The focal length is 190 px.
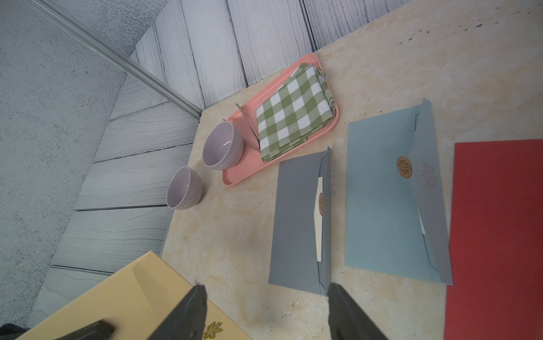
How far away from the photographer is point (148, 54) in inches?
23.10

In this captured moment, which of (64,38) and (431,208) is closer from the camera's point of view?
(431,208)

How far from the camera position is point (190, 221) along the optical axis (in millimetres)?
536

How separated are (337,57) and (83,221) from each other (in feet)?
2.479

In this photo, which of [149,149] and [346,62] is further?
[149,149]

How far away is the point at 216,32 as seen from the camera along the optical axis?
48.7 cm

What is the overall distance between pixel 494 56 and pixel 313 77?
0.250 metres

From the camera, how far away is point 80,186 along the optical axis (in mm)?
530

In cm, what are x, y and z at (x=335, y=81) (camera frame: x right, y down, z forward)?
(13.7, -18.5, 38.1)

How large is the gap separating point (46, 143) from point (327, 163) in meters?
0.690

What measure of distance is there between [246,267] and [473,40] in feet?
1.577

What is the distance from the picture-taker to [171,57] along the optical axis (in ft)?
1.902

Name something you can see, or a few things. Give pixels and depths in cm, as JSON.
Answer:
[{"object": "blue envelope", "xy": [381, 191], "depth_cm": 27.0}]

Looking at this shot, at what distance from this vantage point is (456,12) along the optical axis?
0.288 metres

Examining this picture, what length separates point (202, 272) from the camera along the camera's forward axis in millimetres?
439

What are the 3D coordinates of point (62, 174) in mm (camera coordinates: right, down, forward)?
(-547, -15, 507)

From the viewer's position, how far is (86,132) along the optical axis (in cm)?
54.6

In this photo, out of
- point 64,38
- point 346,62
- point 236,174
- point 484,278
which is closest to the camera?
point 484,278
